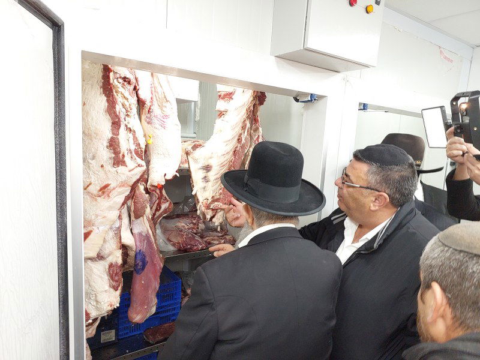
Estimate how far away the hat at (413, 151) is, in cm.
142.0
